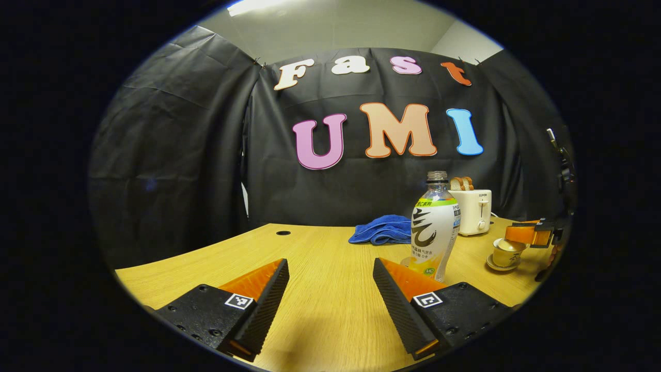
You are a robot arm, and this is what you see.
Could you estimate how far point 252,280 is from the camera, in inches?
The camera is 3.8 in from point 252,280.
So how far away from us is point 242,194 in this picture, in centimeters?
Approximately 90.8 cm.
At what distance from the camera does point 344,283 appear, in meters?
Roughly 0.274 m.
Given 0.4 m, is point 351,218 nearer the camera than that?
nope
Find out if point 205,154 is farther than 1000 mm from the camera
nope
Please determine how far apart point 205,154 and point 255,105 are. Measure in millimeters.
Somewhere around 517 mm.
